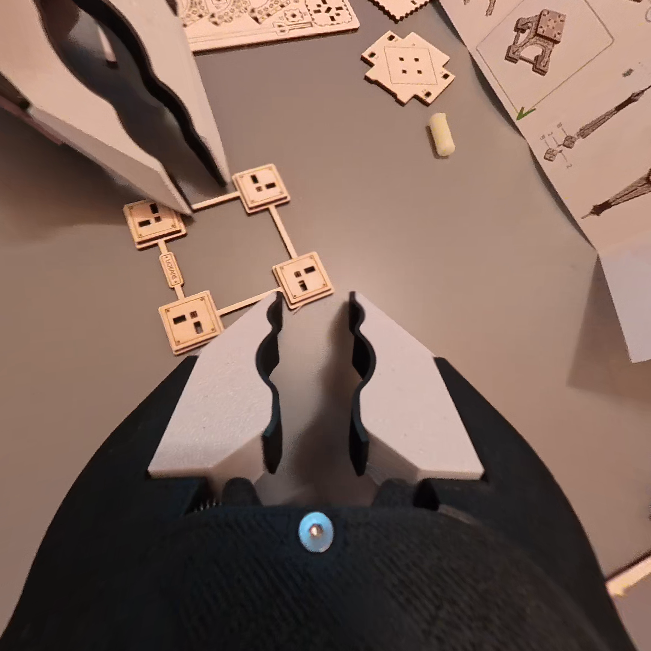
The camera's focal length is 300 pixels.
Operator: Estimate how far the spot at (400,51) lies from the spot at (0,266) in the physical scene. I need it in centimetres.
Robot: About 27.0 centimetres
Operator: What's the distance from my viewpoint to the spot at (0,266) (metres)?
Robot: About 0.140 metres
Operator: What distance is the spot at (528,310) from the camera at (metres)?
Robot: About 0.174 metres
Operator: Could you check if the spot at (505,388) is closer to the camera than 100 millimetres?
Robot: No
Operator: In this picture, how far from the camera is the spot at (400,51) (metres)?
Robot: About 0.206 metres
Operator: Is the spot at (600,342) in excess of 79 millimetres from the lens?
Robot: Yes
